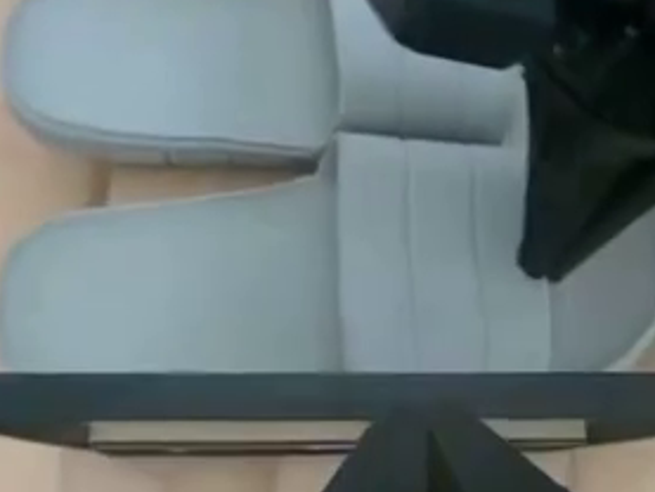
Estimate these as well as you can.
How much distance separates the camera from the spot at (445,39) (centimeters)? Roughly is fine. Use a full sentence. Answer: The camera sees the spot at (445,39) at a depth of 17 cm.
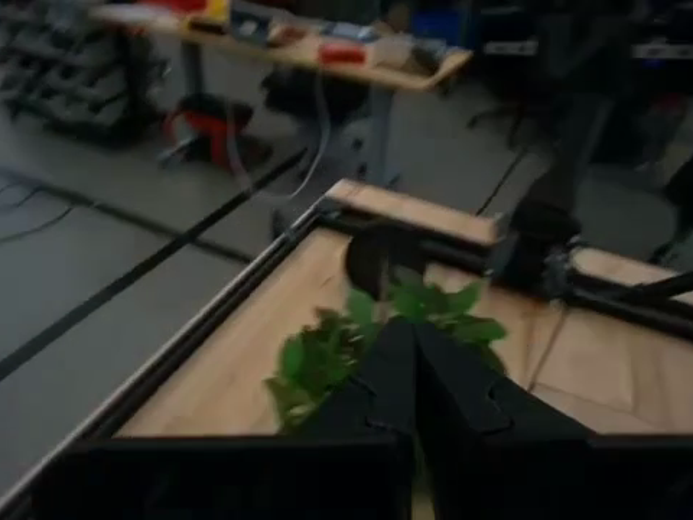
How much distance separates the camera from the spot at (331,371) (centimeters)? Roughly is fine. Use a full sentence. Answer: The camera sees the spot at (331,371) at a depth of 40 cm.
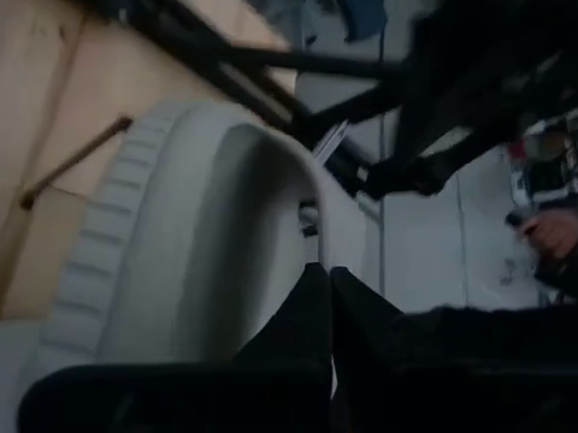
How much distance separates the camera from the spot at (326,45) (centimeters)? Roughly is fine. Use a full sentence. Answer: The camera sees the spot at (326,45) at a depth of 206 cm.
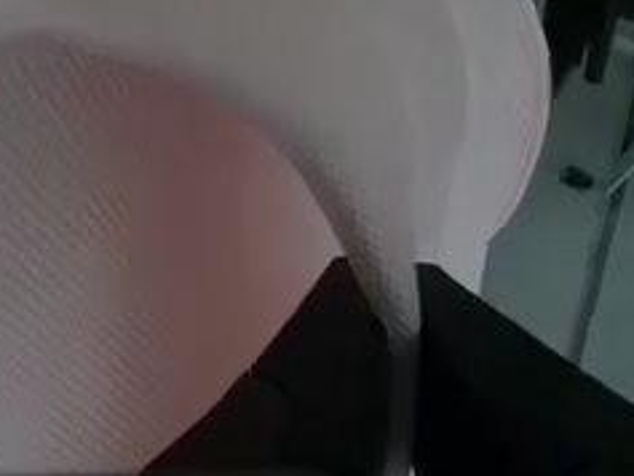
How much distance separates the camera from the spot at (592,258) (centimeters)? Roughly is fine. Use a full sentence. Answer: The camera sees the spot at (592,258) at a depth of 240 cm.
